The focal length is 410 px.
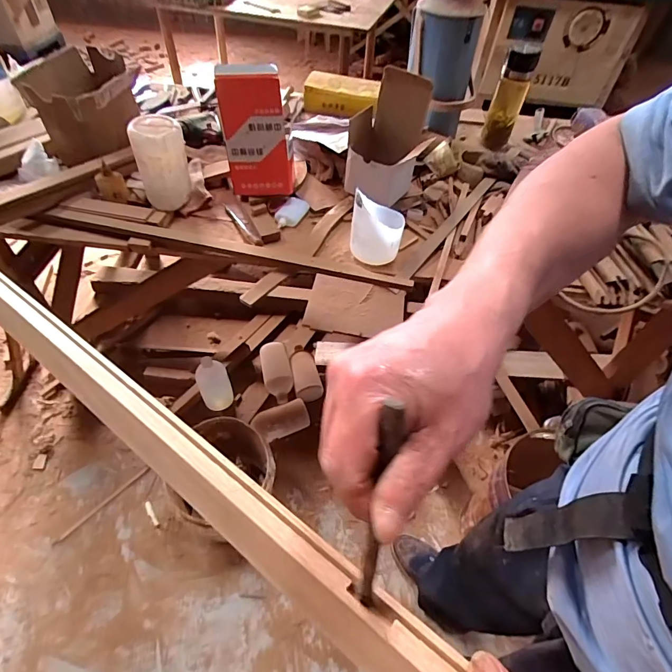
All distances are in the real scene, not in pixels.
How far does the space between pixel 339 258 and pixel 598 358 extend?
1016 mm

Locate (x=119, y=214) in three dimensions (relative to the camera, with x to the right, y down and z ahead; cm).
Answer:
(-40.7, -22.9, 77.4)

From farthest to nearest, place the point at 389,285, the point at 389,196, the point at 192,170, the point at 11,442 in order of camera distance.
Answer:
1. the point at 11,442
2. the point at 389,196
3. the point at 192,170
4. the point at 389,285

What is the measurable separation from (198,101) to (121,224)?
510 millimetres

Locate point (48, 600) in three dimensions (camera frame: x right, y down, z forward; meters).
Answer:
(-0.690, 0.636, 0.988)

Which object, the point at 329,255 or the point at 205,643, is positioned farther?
the point at 205,643

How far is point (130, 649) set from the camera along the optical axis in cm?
94.0

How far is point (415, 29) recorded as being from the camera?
37.79 inches

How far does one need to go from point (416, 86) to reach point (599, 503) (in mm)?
764

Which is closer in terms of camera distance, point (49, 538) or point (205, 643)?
point (205, 643)

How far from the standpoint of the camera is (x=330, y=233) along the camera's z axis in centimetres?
83.5

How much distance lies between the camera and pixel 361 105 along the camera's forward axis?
116.1cm

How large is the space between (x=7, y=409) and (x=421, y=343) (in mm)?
1495

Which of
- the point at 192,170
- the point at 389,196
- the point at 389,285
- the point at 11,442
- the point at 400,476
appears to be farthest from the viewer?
the point at 11,442

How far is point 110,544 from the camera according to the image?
107.0 centimetres

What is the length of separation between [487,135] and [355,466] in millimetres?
1172

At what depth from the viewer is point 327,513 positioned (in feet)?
3.850

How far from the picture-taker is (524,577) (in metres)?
0.513

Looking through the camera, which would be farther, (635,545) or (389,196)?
(389,196)

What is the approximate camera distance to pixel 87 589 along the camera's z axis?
101.0 cm

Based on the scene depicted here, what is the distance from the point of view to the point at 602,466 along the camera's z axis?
0.334 metres

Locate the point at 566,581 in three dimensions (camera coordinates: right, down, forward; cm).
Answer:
(19.5, 20.8, 34.9)

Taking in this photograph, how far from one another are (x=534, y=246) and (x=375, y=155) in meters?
0.770
